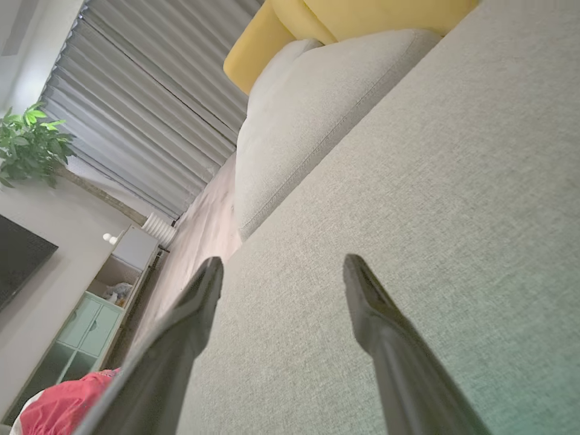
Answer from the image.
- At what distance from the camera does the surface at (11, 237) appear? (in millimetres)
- 2283 millimetres
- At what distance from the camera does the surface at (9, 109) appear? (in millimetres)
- 3257 millimetres
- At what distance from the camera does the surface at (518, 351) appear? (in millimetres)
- 122 millimetres
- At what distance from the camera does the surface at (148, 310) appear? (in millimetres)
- 2367 millimetres
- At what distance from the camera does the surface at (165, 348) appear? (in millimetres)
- 67 millimetres
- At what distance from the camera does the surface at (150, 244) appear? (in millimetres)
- 2975 millimetres
